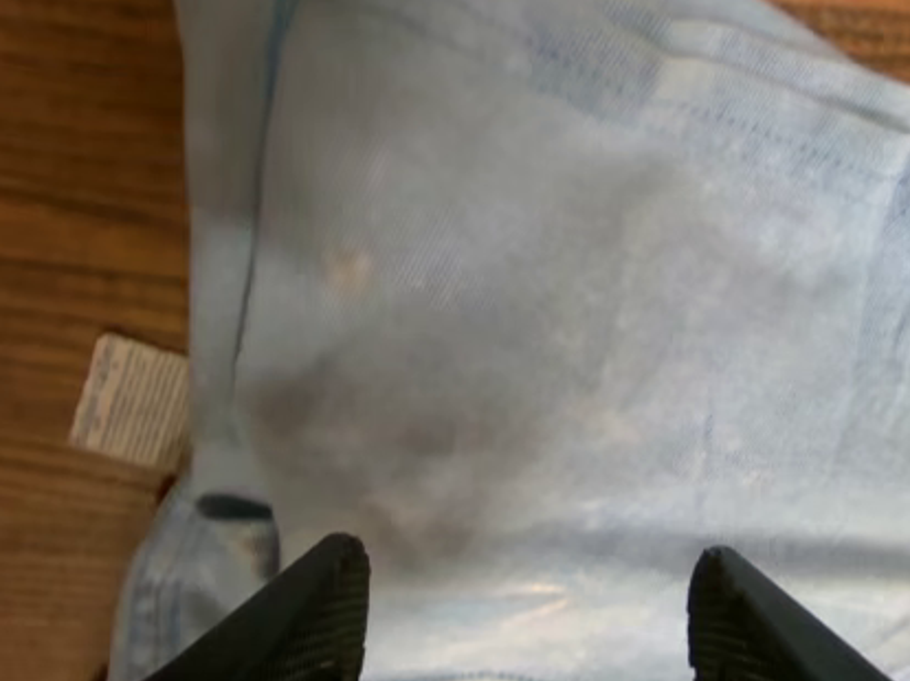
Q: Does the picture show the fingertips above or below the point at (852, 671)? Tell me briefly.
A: The fingertips appear above the point at (852, 671) in the picture.
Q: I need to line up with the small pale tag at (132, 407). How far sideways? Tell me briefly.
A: 8.1 centimeters to the left, approximately.
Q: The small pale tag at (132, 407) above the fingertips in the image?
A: Yes.
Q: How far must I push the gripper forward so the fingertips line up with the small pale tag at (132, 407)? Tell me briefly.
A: 5.2 centimeters from the fingertips.
